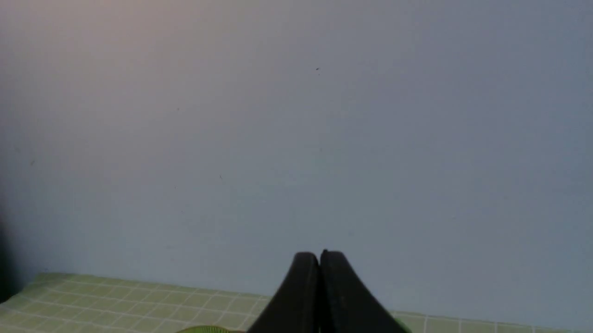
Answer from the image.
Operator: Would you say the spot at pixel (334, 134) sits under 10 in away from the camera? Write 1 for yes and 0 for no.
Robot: 0
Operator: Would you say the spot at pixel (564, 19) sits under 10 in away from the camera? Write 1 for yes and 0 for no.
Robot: 0
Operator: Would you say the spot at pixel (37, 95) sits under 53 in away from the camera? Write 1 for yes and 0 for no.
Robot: 1
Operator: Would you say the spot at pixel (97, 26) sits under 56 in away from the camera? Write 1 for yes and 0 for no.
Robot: 1
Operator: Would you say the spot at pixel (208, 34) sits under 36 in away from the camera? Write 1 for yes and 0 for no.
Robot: 1
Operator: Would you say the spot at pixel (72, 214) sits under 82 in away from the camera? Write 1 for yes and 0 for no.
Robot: 1
